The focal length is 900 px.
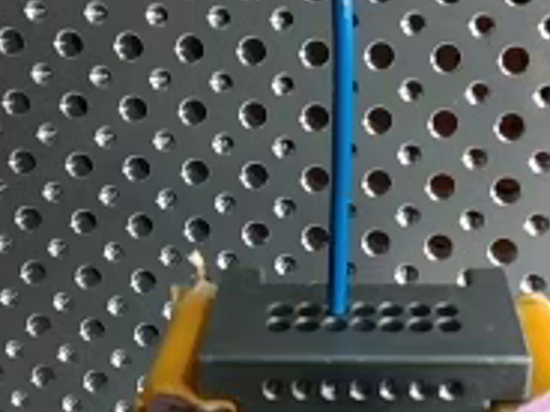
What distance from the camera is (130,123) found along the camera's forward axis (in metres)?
0.296

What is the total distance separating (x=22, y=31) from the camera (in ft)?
0.972

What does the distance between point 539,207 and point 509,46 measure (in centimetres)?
5.1

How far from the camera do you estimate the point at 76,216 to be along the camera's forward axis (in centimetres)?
31.3

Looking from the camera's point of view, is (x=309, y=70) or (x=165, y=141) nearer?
(x=309, y=70)

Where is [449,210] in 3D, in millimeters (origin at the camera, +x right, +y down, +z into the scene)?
(55, 1, 279)

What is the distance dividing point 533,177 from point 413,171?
0.037 meters

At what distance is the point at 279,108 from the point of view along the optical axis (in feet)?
0.925

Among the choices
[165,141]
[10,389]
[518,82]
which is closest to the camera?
[518,82]

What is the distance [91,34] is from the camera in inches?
11.42

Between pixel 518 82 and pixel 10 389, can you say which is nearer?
pixel 518 82

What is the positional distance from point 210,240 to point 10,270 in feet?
0.247

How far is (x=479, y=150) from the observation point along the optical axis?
0.274m

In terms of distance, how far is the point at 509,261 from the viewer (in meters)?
0.280

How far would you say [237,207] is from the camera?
0.971ft

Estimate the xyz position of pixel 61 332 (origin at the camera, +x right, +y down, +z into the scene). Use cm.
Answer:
(-7.5, 4.5, 32.8)

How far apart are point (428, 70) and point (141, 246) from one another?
11.4 cm

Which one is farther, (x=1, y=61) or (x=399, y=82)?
(x=1, y=61)

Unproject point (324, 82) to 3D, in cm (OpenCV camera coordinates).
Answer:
(1.5, -3.8, 27.6)

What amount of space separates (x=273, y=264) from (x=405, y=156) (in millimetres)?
57

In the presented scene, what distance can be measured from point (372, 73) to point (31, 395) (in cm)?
17.5

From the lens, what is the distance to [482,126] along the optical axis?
0.879ft

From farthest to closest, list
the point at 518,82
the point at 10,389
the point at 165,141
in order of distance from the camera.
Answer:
the point at 10,389, the point at 165,141, the point at 518,82
